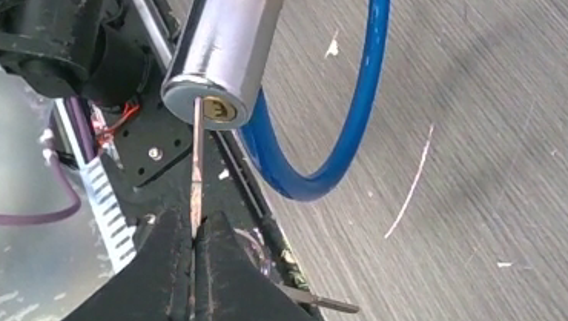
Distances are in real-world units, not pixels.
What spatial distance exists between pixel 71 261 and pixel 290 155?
0.22 m

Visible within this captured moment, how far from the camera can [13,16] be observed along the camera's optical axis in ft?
1.47

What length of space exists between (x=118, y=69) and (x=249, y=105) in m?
0.38

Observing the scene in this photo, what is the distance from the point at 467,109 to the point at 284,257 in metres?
0.16

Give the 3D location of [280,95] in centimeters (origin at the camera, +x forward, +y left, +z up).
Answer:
(50.3, 0.4, 4.9)

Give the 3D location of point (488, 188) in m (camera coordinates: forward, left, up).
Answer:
(0.420, -0.122, -0.016)

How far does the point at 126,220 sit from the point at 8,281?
0.14m

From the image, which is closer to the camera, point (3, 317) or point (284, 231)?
point (284, 231)

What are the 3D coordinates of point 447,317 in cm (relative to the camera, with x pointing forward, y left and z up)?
(41.2, -9.6, -9.3)

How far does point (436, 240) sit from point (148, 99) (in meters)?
0.26

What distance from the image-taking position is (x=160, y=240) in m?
0.12

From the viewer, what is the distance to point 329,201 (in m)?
0.46

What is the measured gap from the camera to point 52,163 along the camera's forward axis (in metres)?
0.59

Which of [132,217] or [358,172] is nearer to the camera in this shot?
[358,172]

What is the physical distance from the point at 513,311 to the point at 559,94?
0.13m

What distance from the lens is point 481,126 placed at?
1.412ft

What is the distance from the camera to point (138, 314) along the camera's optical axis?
0.274 ft

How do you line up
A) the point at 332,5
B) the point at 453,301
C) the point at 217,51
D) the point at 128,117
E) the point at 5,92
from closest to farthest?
the point at 217,51
the point at 453,301
the point at 332,5
the point at 128,117
the point at 5,92

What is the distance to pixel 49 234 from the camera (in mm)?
574

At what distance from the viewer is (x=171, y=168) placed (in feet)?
1.72

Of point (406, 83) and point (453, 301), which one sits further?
point (406, 83)

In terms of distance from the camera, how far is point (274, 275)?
471mm

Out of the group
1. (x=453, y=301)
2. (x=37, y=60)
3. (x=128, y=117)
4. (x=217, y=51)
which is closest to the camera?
(x=217, y=51)
